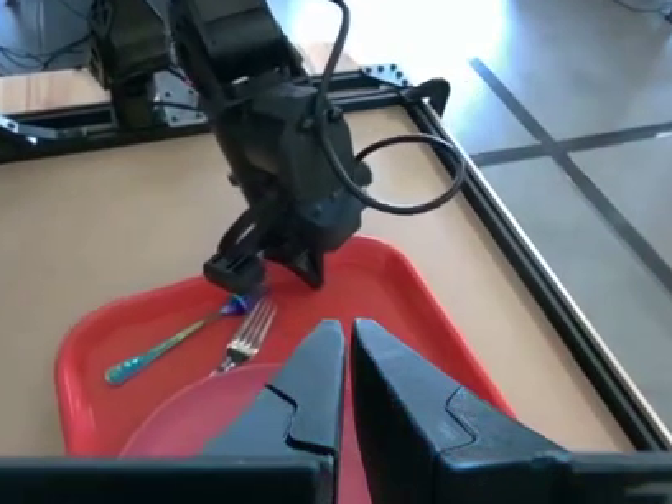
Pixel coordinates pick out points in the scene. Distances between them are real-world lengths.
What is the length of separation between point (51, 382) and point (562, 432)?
1.502ft

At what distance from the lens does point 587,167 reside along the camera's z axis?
2.169m

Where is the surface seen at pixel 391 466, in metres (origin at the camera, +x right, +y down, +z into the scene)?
(0.008, 0.031, 0.078)

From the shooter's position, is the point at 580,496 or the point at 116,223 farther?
the point at 116,223

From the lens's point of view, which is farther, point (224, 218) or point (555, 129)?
point (555, 129)

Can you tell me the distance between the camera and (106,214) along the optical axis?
1.940ft

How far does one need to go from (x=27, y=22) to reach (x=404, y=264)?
8.072ft

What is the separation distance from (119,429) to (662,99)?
2819mm

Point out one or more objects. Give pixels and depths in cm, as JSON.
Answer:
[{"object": "fork", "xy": [247, 330], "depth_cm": 51.1}]

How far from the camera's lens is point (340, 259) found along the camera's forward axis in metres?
0.578

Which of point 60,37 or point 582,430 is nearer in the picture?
point 582,430

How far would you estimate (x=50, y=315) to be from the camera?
0.504m

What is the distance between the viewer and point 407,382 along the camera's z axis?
3.06 inches

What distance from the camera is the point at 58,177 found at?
2.039 feet

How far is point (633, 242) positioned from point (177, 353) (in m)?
1.863

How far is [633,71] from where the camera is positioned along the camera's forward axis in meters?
2.671

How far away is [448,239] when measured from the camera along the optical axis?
61.9cm

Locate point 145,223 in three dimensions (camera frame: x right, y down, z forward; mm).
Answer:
(-214, -32, 590)
